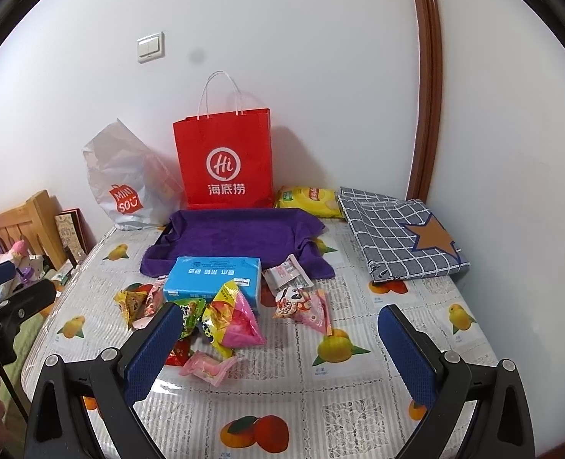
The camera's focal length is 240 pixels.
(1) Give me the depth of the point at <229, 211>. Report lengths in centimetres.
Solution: 58.9 centimetres
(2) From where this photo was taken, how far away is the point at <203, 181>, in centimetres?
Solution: 55.8 centimetres
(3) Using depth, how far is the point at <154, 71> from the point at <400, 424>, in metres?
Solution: 0.921 metres
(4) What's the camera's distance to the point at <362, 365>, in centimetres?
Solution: 27.9 centimetres
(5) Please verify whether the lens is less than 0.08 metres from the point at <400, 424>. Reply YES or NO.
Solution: NO
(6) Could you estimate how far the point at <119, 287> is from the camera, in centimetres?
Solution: 40.2 centimetres
